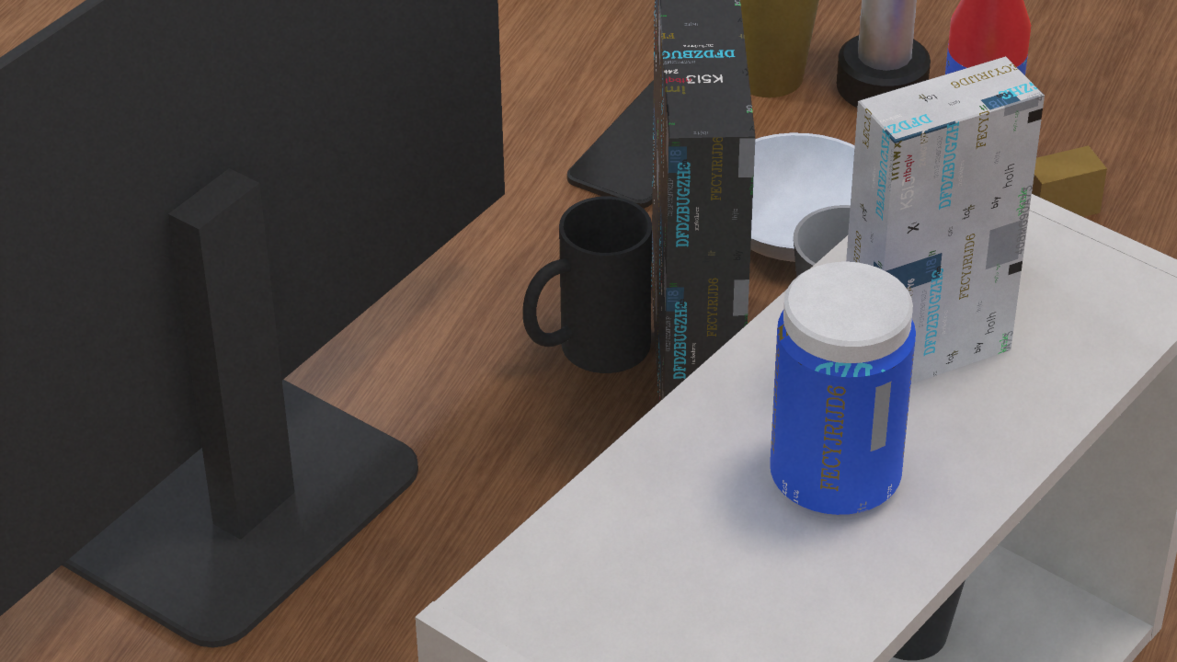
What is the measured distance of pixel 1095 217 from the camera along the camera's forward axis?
2.06 metres

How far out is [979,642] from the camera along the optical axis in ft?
5.66

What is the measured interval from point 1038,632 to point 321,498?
1.601ft

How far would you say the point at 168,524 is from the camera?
1.81 m

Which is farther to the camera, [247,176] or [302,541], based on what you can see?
[302,541]

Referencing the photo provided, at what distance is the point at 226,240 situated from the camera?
1650mm

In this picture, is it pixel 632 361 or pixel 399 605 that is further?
pixel 632 361

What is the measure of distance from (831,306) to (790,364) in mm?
36

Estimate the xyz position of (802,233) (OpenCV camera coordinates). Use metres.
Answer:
(0.151, -0.069, 1.906)

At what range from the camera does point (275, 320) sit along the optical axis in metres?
1.78

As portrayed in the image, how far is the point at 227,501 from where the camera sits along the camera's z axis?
178.4 cm

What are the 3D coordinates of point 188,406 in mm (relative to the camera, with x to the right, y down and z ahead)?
(-258, 49, 1737)

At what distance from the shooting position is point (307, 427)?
6.176ft

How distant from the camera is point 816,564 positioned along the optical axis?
139.2 centimetres

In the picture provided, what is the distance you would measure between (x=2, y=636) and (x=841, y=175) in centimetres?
73.5

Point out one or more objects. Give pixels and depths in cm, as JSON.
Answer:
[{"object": "jar", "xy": [841, 388], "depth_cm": 135.0}]

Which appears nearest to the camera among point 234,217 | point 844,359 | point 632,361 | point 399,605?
point 844,359

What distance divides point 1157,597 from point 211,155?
2.161 feet
